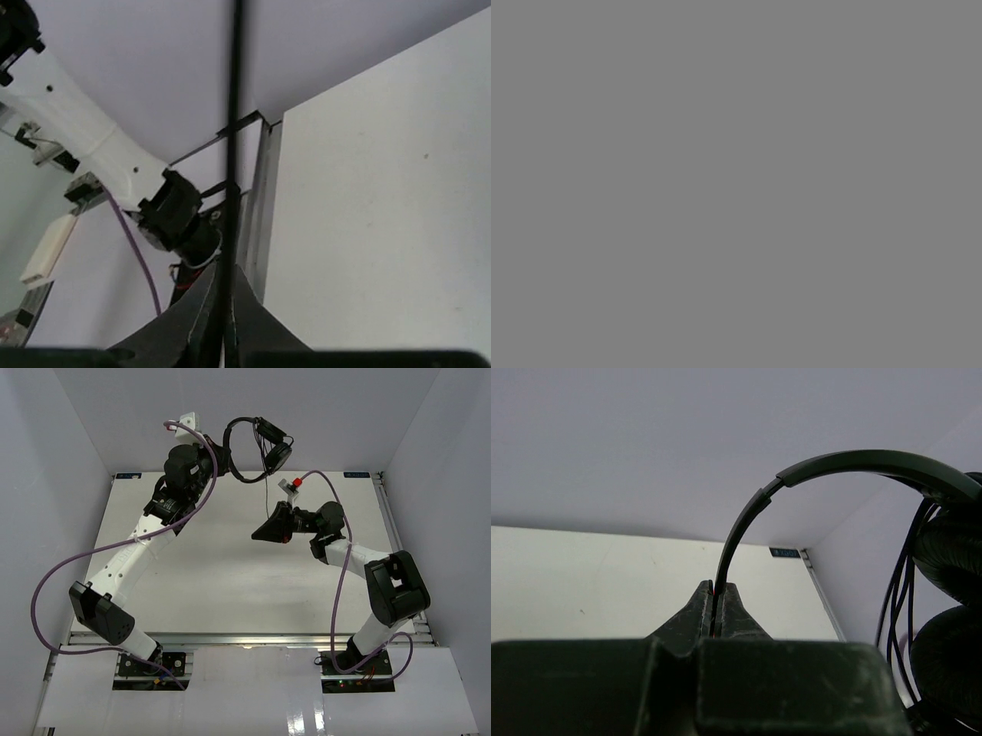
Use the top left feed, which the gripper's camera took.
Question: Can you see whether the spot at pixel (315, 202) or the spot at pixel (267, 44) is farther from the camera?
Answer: Looking at the spot at pixel (315, 202) and the spot at pixel (267, 44), the one further back is the spot at pixel (267, 44).

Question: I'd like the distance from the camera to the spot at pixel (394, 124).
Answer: The spot at pixel (394, 124) appears at a camera distance of 579 mm.

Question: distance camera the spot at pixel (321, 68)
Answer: The distance from the camera to the spot at pixel (321, 68) is 758 mm.

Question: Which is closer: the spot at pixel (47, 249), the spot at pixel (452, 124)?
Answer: Of the spot at pixel (47, 249) and the spot at pixel (452, 124), the shallower in depth is the spot at pixel (452, 124).

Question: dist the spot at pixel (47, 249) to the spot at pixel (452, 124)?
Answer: Measured point to point, the spot at pixel (47, 249) and the spot at pixel (452, 124) are 852 mm apart.

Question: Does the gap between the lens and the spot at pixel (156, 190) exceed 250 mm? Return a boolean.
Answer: True

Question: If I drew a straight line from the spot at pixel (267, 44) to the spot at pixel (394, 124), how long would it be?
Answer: The segment joining the spot at pixel (267, 44) and the spot at pixel (394, 124) has a length of 269 mm.

